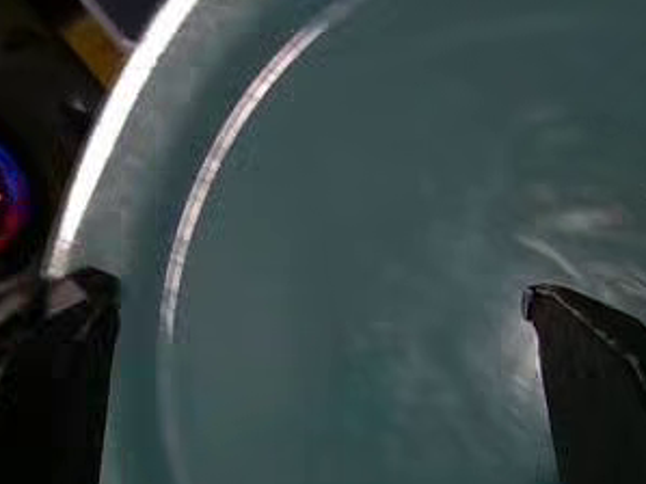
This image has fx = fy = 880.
The camera is separated from the point at (x=381, y=100) by 7.2 in.
From where the picture was taken, the point at (x=204, y=9) is about 7.6 in away.
A string stretched from the point at (x=495, y=22) to the point at (x=204, y=9) would measure 2.6 in.
The offset in depth of the point at (x=335, y=247) relative to the point at (x=57, y=387) is 3.8 in.
The camera depth at the point at (x=495, y=22) is 6.7 in.
